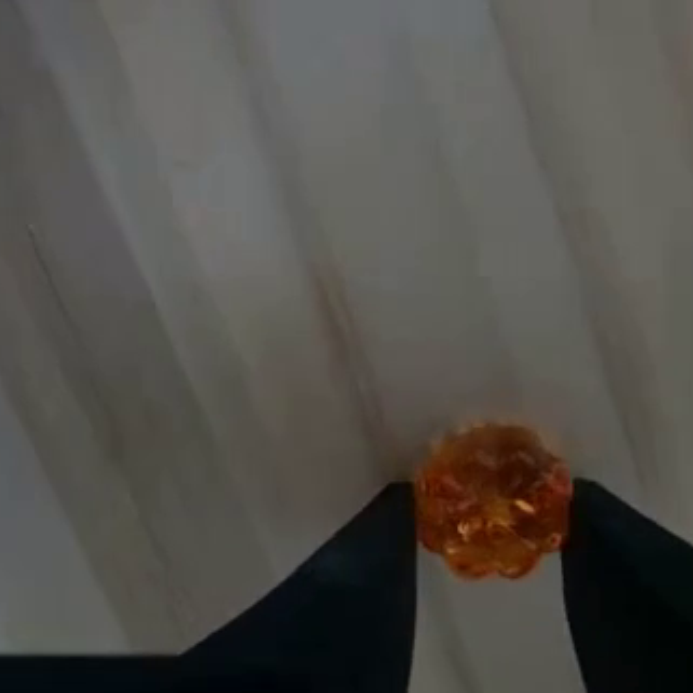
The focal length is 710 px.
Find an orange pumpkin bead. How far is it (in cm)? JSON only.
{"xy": [495, 497], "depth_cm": 9.6}
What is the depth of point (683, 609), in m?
0.067
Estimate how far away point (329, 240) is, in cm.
9.3
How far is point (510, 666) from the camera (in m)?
0.113
